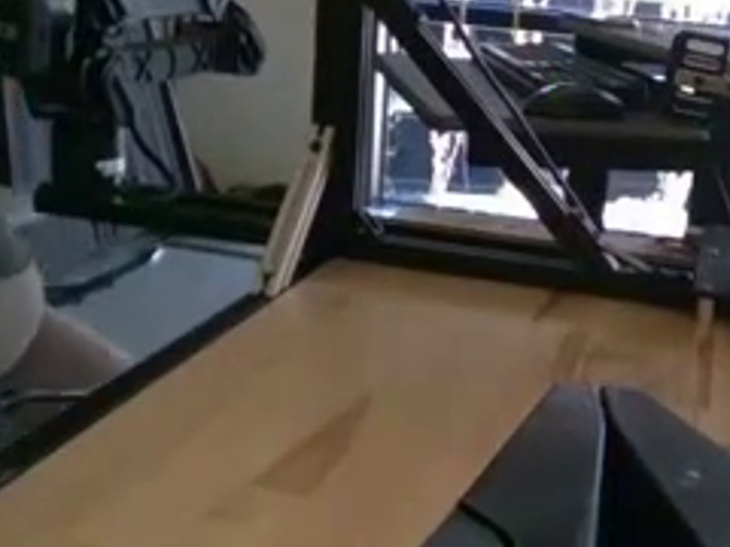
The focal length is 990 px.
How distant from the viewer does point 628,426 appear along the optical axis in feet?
0.293

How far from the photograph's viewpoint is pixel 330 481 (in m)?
0.489

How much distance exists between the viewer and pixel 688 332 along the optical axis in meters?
0.689

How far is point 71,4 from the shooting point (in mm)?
851

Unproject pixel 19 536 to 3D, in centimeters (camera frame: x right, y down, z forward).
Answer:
(-14.3, 11.1, 44.4)

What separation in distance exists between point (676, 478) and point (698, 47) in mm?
540

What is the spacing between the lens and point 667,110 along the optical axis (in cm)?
121.1

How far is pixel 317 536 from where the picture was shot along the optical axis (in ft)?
1.458

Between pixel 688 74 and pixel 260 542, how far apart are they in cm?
35.9

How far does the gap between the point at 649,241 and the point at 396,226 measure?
22.9 centimetres

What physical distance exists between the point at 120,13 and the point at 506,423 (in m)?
0.526

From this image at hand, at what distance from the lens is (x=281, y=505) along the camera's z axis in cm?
46.8

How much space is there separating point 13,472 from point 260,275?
0.294 meters

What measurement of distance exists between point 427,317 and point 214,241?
240 mm

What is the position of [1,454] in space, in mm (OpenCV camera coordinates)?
(-162, 82, 479)

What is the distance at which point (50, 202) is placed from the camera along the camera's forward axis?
2.989 ft

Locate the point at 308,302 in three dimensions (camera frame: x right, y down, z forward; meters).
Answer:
(-0.037, 0.020, 0.728)

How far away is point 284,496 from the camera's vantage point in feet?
1.556
